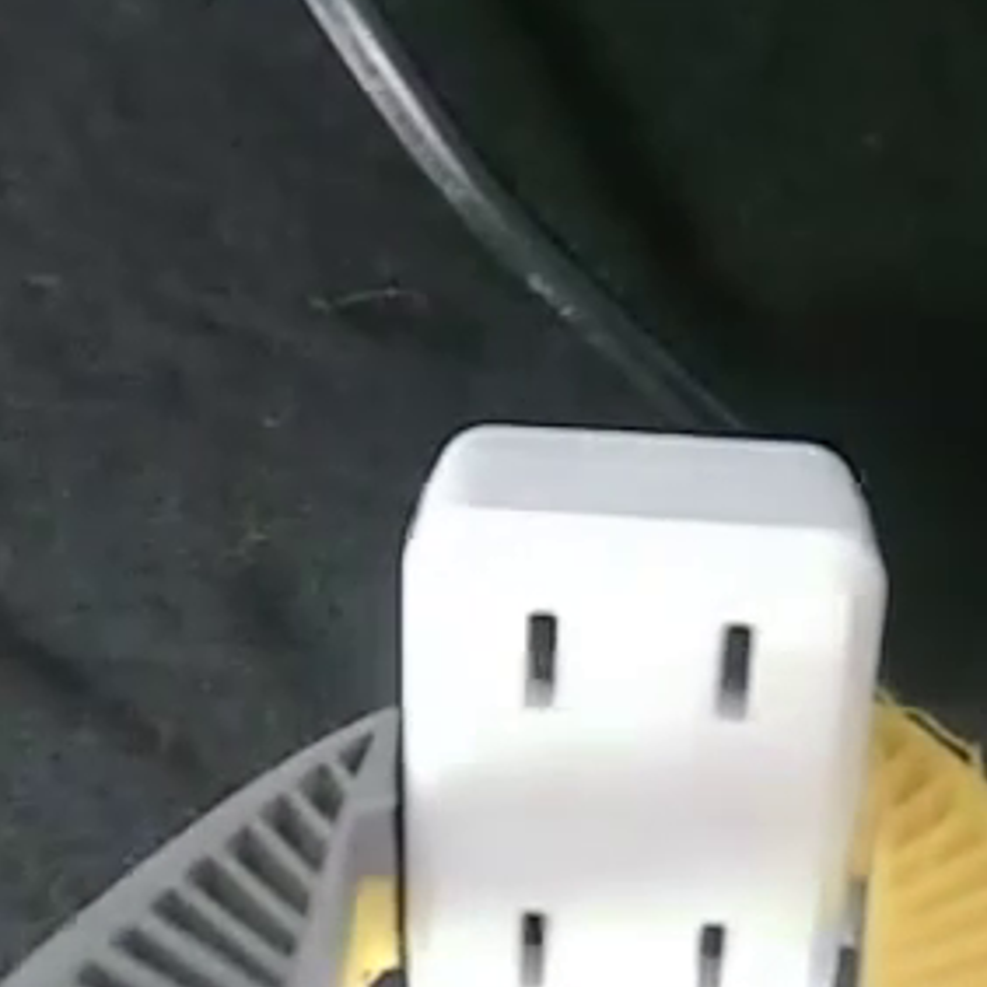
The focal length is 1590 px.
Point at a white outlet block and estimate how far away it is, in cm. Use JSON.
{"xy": [638, 610], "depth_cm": 10.2}
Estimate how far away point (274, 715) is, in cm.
16.3
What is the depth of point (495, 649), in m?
0.105
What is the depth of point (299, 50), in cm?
14.4
